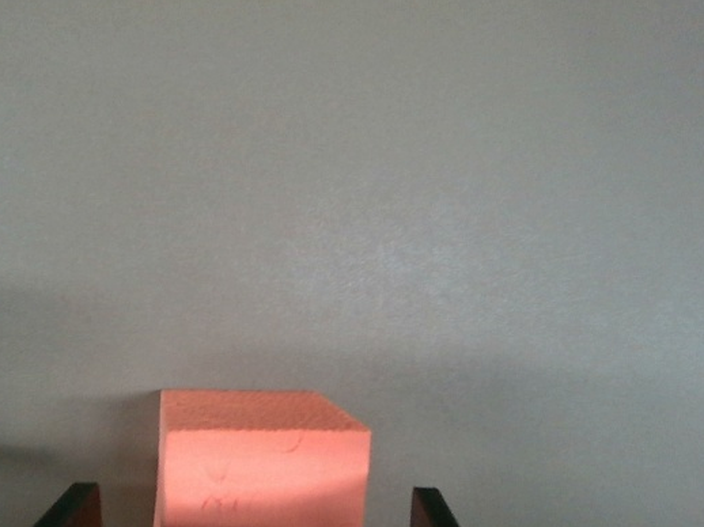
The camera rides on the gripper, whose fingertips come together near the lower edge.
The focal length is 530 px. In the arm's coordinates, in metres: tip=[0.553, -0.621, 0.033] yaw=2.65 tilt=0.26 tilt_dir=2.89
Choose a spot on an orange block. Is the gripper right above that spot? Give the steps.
Orange block: at (261, 510)
Spot straight below the gripper: (256, 517)
Offset right in the picture ≈ -0.003 m
Offset up in the picture ≈ 0.011 m
Picture right, in the arm's axes = (cos(yaw), sin(yaw)) = (cos(2.65), sin(2.65)) = (-0.882, 0.472)
Picture up, in the arm's axes = (-sin(yaw), cos(yaw)) = (-0.472, -0.882)
Move = offset right × picture right + offset up × picture up = -0.003 × (-0.882, 0.472) + 0.011 × (-0.472, -0.882) = (-0.003, -0.011) m
Target = tip + move = (0.553, -0.621) + (-0.003, -0.011) = (0.550, -0.632) m
Length of the move = √((-0.003)² + (-0.011)²) = 0.011 m
Lined up (within 0.02 m)? 0.011 < 0.02, so yes
